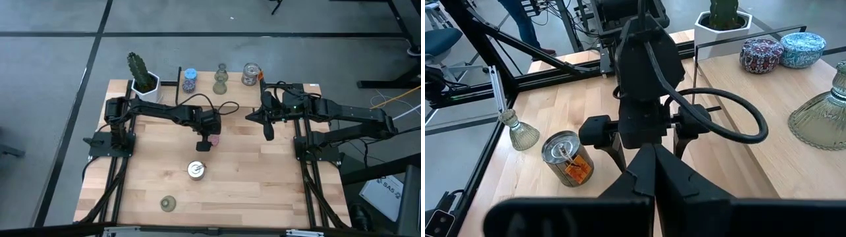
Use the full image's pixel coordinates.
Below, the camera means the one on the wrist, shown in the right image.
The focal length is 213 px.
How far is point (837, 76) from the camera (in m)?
0.224
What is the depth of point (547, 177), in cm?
45.9
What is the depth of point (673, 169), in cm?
7.6
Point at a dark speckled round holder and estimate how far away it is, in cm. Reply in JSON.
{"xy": [762, 54], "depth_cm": 33.7}
